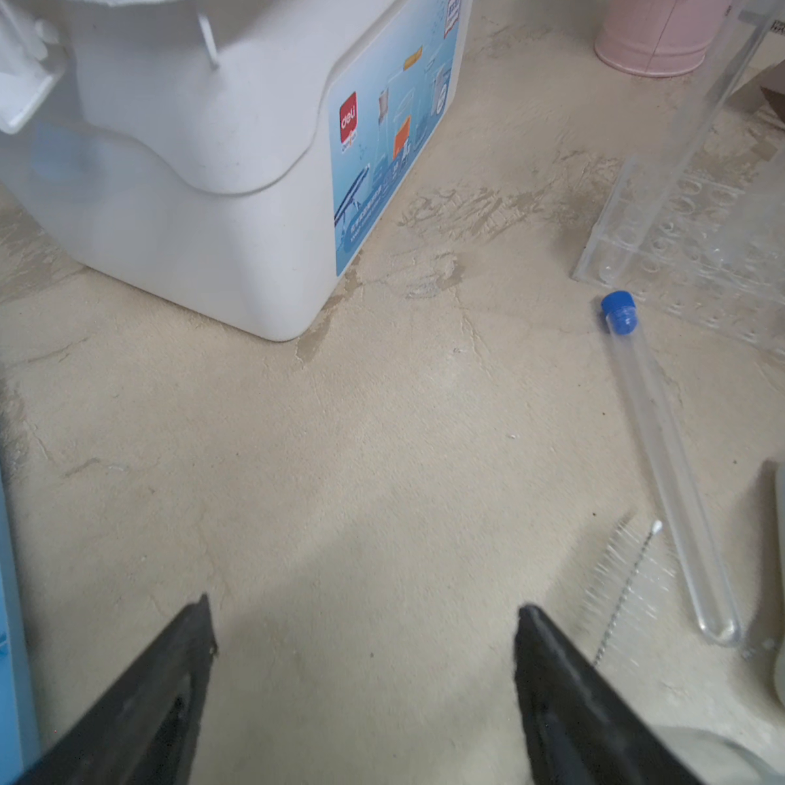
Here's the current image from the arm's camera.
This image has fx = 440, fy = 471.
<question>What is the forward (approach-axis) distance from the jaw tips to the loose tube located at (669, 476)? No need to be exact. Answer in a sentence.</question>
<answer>Projected onto the approach axis, the distance from the fingertips to the loose tube located at (669, 476) comes to 96 millimetres.</answer>
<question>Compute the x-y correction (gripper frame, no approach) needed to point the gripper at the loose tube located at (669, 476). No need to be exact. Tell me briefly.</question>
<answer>Go 141 millimetres to the right and 38 millimetres down.</answer>
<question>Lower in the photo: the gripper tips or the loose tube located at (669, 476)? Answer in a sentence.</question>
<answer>In the photo, the gripper tips appear lower than the loose tube located at (669, 476).</answer>
